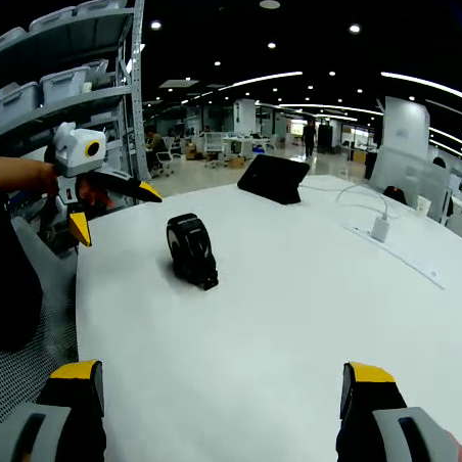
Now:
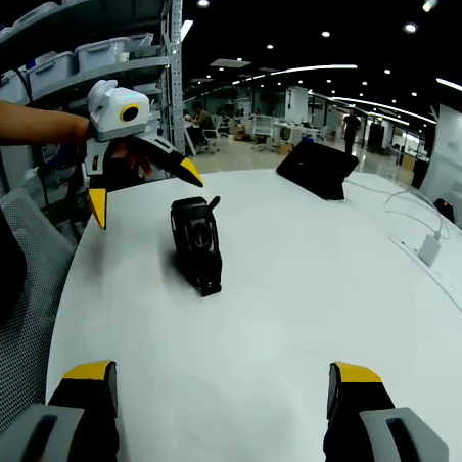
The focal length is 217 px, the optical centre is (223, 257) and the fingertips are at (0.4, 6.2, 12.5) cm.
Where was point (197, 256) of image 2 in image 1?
[196, 259]
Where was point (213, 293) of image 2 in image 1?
[213, 287]
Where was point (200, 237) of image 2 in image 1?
[200, 243]
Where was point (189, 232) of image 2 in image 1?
[190, 240]
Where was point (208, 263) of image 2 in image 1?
[204, 264]
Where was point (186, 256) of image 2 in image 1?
[188, 260]
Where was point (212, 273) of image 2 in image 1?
[209, 271]
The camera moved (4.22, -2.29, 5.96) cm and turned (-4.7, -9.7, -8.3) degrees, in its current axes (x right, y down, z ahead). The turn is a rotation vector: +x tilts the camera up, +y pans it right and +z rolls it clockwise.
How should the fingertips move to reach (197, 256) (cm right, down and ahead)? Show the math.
Same point in image 1: (196, 259)
Lens distortion: small
With the camera's turn undone = (196, 259) rotated by (4.7, 9.7, 8.3) degrees = (234, 240)
Parallax in x = 234 - 197 = 37 px
Pixels from centre = 234 - 223 = 11 px
Depth = (focal length * move right - pixels from centre * move ahead) / parallax = (217 * 4.22 - 11 * 5.96) / 37 = (915.74 - 65.56) / 37 = 850.18 / 37 = 23.0 cm
Right of the camera = (x - centre x) * depth / focal length = (197 - 223) * 23.0 / 217 = -2.8 cm
Down from the camera = (y - centre y) * depth / focal length = (256 - 257) * 23.0 / 217 = -0.1 cm
Offset = (right, down, depth) - fingertips = (-2.8, -0.1, 23.0) - (0.4, 6.2, 12.5) = (-3.2, -6.3, 10.5) cm
Between the fingers? no
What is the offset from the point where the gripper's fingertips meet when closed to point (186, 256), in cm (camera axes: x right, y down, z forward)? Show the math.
Same point in image 1: (188, 260)
Lens distortion: small
With the camera's turn undone = (188, 260) rotated by (4.7, 9.7, 8.3) degrees = (226, 240)
Parallax in x = 226 - 186 = 40 px
Pixels from centre = 226 - 223 = 3 px
Depth = (focal length * move right - pixels from centre * move ahead) / parallax = (217 * 4.22 - 3 * 5.96) / 40 = (915.74 - 17.88) / 40 = 897.86 / 40 = 22.4 cm
Right of the camera = (x - centre x) * depth / focal length = (186 - 223) * 22.4 / 217 = -3.8 cm
Down from the camera = (y - centre y) * depth / focal length = (256 - 257) * 22.4 / 217 = -0.1 cm
Offset = (right, down, depth) - fingertips = (-3.8, -0.1, 22.4) - (0.4, 6.2, 12.5) = (-4.2, -6.3, 9.9) cm
Between the fingers? no
